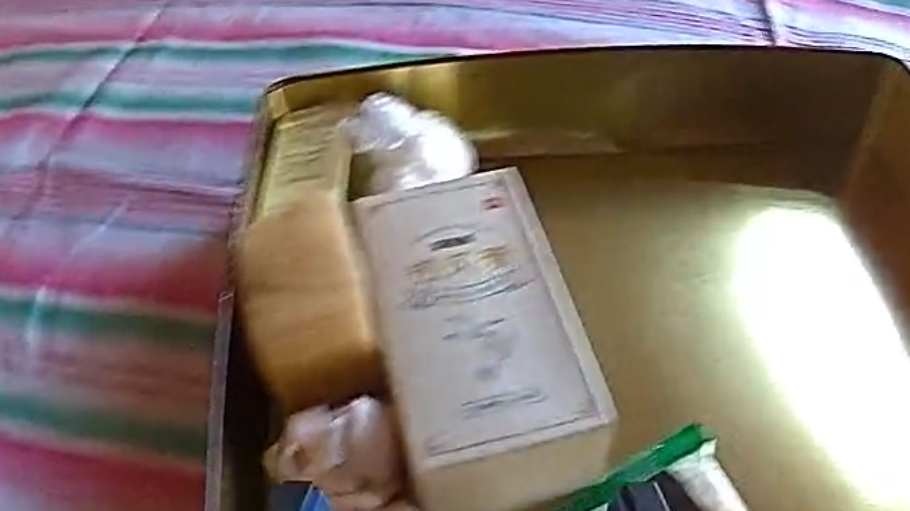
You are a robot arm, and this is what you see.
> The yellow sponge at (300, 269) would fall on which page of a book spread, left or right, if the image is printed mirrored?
right
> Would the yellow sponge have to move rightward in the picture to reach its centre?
yes
